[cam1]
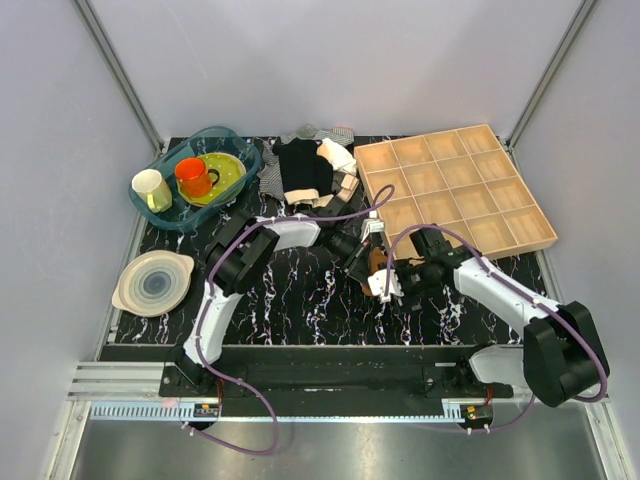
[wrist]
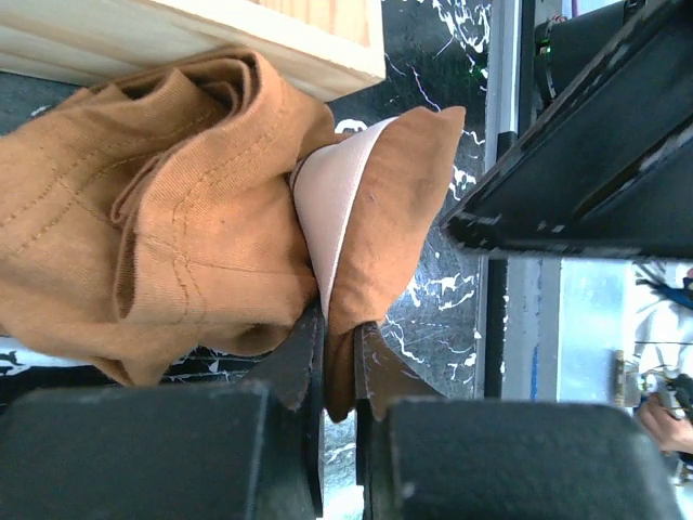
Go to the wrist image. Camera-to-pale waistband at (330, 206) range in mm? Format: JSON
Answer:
{"answer_mm": 120}
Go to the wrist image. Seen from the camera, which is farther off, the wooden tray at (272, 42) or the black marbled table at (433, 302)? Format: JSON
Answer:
{"answer": "black marbled table"}
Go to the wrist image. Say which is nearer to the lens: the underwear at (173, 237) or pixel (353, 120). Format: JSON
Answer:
{"answer": "underwear at (173, 237)"}
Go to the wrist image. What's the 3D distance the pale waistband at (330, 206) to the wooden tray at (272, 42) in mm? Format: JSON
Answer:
{"answer_mm": 45}
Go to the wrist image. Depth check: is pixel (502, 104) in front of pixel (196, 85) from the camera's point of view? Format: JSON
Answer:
{"answer": false}
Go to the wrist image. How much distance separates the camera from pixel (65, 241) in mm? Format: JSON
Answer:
{"answer_mm": 81}
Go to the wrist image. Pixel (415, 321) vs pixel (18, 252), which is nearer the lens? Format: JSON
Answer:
{"answer": "pixel (18, 252)"}
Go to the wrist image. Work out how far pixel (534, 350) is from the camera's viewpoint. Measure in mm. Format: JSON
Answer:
{"answer_mm": 341}
